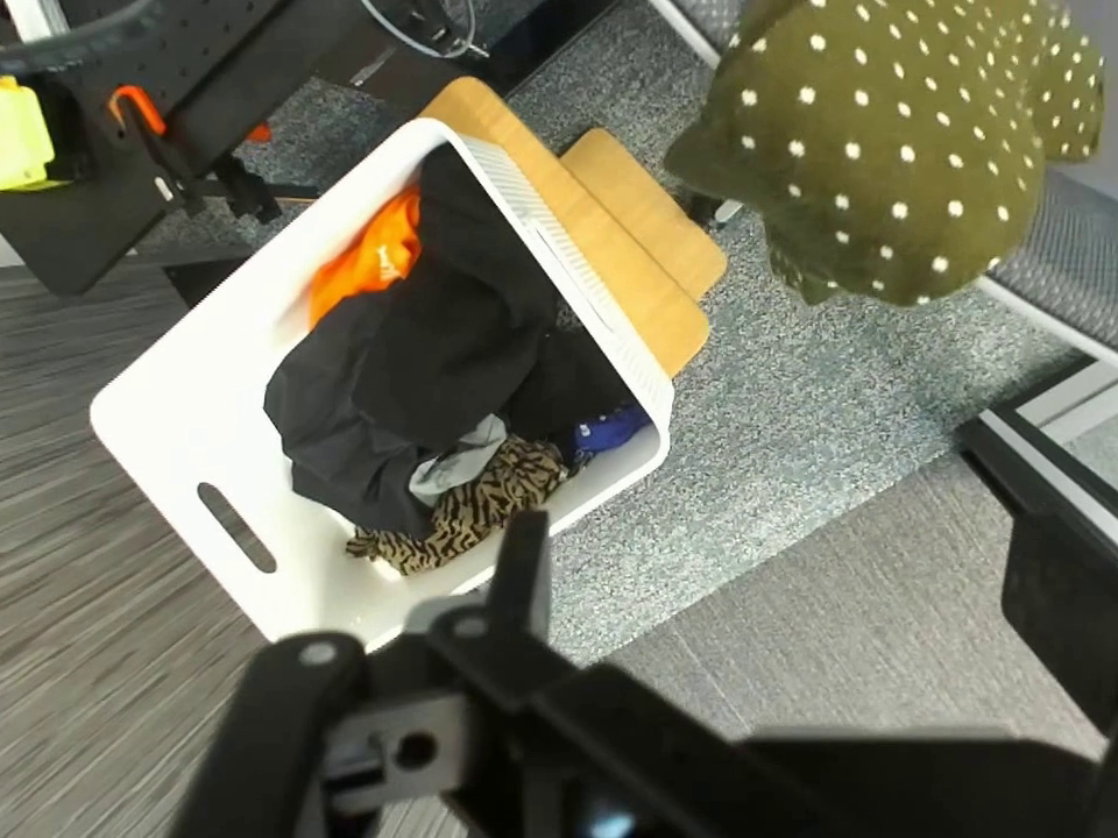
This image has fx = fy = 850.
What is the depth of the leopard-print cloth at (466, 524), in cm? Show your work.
Physical size ≈ 5.6 cm
Edges: (446, 491), (478, 543)
Size in the image = √((478 - 446)² + (543 - 491)²) = 61 px
Depth = focal length · physical size / size in the image = 850 · 5.6 / 61 = 78.0 cm
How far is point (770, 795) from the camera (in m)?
0.075
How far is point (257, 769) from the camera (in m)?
0.088
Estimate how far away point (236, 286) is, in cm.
64.9
